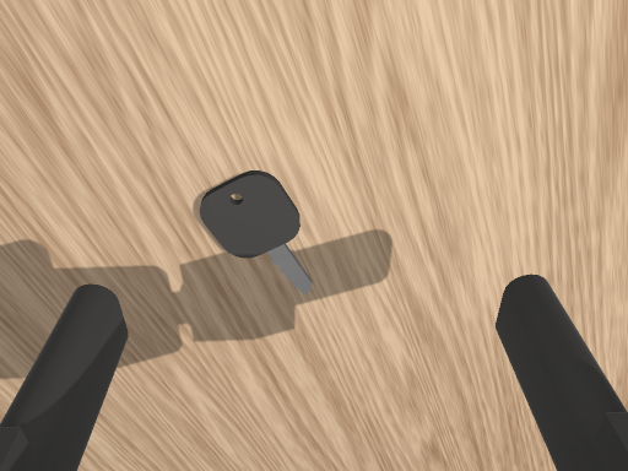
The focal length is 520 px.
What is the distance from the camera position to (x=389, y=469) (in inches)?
10.13

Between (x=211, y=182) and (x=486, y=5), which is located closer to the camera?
(x=486, y=5)

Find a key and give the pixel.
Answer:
(255, 221)

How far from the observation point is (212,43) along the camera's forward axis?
136 millimetres

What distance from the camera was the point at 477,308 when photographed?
196 millimetres

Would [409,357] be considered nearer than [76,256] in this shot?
No

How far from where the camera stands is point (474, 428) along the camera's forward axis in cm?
24.0

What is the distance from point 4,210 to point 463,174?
14.4cm

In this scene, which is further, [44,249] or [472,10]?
[44,249]

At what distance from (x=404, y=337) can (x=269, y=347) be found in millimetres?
53

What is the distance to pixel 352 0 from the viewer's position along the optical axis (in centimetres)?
13.1

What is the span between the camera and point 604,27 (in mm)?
138

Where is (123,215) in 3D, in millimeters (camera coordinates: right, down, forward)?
(-61, -6, 166)

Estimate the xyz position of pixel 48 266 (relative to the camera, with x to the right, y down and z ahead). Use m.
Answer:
(-0.090, 0.011, 0.176)

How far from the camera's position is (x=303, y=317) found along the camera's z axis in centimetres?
19.5

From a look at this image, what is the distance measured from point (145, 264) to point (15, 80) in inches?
2.67

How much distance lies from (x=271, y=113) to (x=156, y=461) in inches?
7.21

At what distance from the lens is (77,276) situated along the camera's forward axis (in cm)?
17.9
